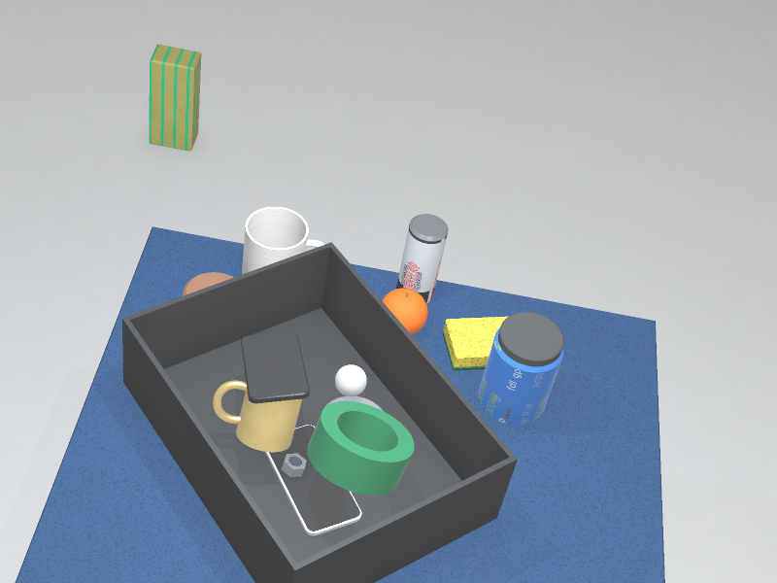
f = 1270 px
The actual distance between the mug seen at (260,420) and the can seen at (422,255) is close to 34 cm.
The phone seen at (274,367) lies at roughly 151 cm from the camera.
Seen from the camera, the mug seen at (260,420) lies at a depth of 150 cm.
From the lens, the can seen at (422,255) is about 170 cm away.
